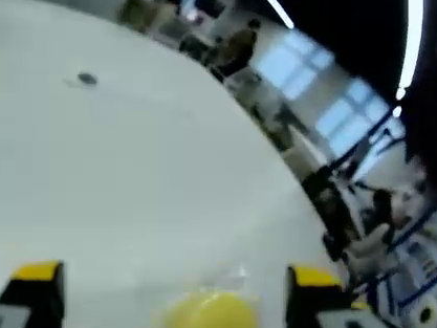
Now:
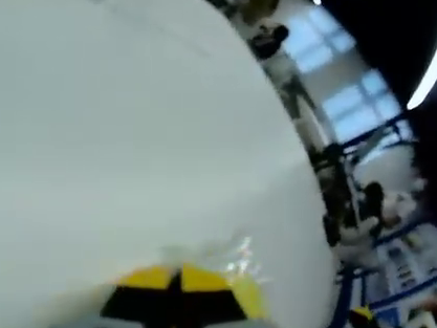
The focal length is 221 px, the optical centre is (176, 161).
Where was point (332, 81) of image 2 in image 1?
[320, 99]
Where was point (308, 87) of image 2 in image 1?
[298, 112]
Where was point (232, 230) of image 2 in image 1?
[224, 262]
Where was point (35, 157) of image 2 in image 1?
[71, 227]
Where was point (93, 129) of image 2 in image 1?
[108, 203]
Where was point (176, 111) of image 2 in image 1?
[167, 177]
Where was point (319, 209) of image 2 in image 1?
[317, 230]
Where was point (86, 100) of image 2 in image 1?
[99, 181]
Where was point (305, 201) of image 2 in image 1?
[300, 226]
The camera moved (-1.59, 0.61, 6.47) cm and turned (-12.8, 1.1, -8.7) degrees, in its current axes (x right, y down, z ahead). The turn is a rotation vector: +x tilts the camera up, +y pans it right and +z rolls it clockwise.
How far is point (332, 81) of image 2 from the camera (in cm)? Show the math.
Same point in image 1: (320, 99)
Lens distortion: too large to triangulate
Depth ≈ 313.4 cm
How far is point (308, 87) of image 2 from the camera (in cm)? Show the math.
Same point in image 1: (298, 112)
Lens distortion: too large to triangulate
Depth ≈ 347.1 cm
